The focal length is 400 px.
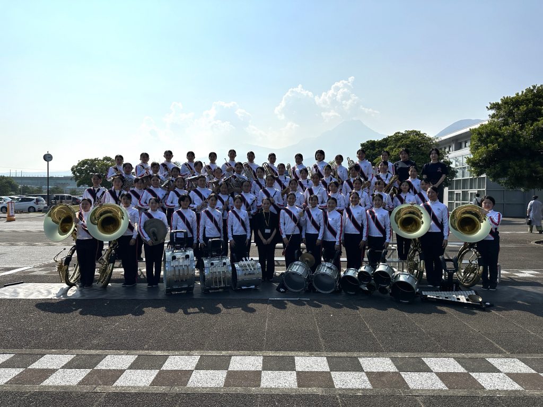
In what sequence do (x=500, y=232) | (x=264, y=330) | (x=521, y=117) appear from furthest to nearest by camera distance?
(x=500, y=232), (x=521, y=117), (x=264, y=330)

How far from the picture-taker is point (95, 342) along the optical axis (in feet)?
17.9

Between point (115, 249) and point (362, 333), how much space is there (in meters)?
5.70

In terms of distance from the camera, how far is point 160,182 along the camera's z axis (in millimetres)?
10914

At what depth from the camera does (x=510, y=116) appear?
1716 centimetres

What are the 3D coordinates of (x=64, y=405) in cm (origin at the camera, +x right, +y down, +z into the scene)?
(-197, 192, 382)

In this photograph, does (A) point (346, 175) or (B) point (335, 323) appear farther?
(A) point (346, 175)

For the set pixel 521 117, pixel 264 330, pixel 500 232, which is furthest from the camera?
pixel 500 232

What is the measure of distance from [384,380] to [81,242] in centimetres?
673

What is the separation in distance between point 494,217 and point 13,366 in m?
8.82

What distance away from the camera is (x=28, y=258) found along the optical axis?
12.8 meters

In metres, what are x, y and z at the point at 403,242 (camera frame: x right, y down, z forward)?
(3.23, 0.95, 9.81)

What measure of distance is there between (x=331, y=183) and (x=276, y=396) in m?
5.95

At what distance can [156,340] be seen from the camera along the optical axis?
5.51m

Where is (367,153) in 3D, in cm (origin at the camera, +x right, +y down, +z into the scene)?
(1093, -563, 4556)

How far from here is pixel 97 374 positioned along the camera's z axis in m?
4.46

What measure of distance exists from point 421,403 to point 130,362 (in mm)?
3256

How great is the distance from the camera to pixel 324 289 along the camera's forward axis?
8008 millimetres

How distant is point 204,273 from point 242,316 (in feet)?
5.43

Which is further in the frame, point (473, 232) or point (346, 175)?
point (346, 175)

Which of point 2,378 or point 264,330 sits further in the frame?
point 264,330

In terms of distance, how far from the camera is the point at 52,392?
160 inches

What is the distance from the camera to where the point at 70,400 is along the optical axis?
12.8 feet
